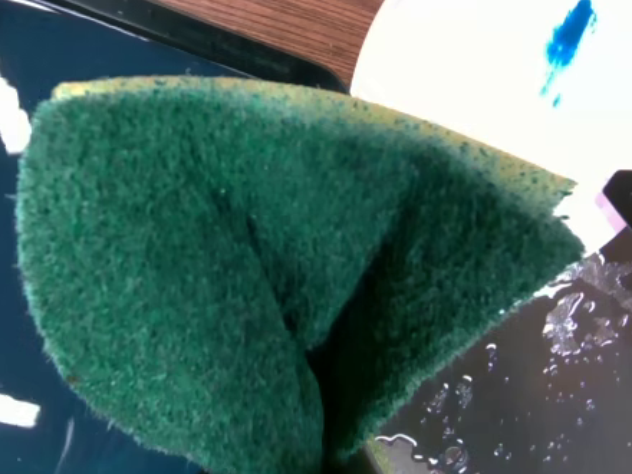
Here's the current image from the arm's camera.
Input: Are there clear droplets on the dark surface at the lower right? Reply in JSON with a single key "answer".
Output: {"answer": "yes"}
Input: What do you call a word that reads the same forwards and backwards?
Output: A palindrome
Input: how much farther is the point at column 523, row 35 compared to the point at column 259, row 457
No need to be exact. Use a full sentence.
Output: Relative to the point at column 259, row 457, the point at column 523, row 35 is further back by 0.18 m.
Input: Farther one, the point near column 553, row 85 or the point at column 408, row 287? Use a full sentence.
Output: Of the point near column 553, row 85 and the point at column 408, row 287, the more remote from the camera is the point near column 553, row 85.
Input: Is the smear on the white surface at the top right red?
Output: No, it's blue.
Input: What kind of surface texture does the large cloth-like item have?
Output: Fuzzy, like terry cloth
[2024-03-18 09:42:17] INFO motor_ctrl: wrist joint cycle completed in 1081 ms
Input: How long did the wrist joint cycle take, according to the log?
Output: 1081 ms
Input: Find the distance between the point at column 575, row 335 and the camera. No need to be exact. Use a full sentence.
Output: The point at column 575, row 335 appears at a camera distance of 0.31 m.
